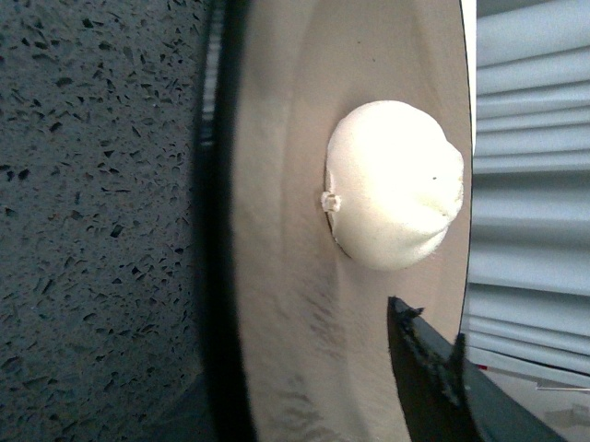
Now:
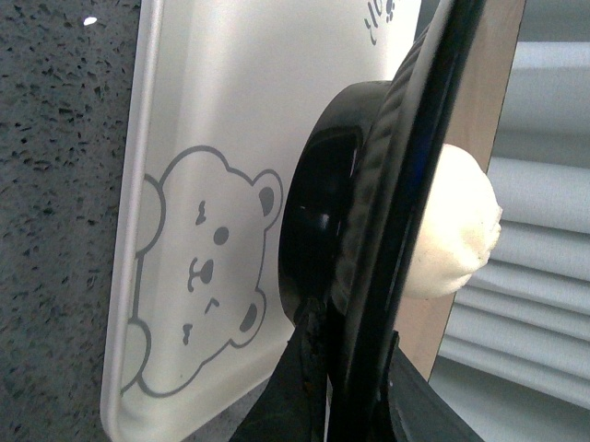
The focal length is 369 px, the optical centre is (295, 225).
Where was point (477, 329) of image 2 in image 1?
[571, 137]
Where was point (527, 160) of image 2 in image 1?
out of view
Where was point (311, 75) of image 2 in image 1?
out of view
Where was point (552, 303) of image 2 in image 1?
out of view
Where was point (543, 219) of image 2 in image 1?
out of view
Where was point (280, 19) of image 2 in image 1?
out of view
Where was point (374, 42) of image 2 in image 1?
out of view
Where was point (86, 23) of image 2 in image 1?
out of view
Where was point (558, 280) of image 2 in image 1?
out of view
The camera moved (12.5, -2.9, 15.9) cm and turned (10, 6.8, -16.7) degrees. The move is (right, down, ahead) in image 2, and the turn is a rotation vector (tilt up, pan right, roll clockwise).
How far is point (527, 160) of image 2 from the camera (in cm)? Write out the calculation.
Match in image 1: out of view, so can't triangulate
Depth ~ 33.2 cm
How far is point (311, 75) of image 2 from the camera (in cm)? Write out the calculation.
Match in image 1: out of view, so can't triangulate
Depth ~ 21.0 cm
